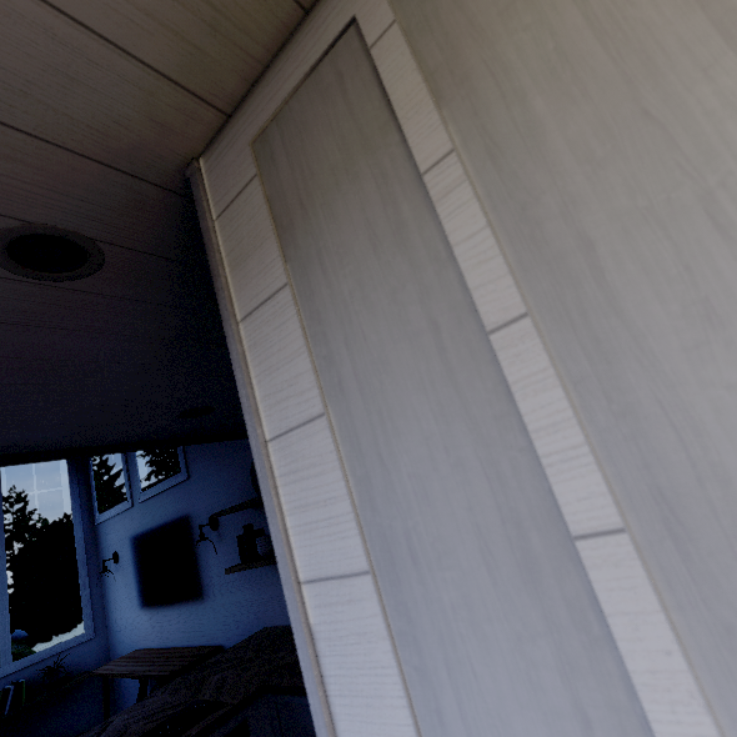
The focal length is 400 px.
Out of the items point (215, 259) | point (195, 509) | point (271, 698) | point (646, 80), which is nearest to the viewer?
point (646, 80)

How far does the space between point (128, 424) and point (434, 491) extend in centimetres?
224

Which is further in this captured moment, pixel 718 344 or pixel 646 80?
pixel 646 80

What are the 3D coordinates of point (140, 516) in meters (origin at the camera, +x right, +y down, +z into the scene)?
(-2.69, 1.75, 4.70)

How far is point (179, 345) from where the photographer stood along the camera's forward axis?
60.4 inches

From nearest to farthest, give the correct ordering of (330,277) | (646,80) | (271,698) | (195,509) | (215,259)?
(646,80), (330,277), (215,259), (271,698), (195,509)

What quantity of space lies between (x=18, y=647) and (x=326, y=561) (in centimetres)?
5919

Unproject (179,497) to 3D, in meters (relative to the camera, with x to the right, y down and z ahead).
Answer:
(-1.99, 1.37, 4.19)

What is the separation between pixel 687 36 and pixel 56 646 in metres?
6.90

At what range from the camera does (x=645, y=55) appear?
0.37 metres

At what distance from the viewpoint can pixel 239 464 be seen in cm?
360

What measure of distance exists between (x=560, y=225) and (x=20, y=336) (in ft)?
4.76

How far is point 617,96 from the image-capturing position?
0.38m

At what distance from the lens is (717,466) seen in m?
0.33

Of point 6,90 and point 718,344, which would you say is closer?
point 718,344

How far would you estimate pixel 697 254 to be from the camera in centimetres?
34

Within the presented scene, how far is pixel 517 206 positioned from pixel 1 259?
3.55 feet

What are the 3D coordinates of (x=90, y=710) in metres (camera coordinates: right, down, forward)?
(-3.31, 4.08, 4.70)

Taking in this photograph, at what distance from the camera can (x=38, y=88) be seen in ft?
2.04

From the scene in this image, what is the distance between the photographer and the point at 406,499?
0.50 m

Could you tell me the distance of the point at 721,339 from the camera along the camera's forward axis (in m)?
0.33

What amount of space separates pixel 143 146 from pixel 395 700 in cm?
98

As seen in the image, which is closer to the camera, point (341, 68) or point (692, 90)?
point (692, 90)
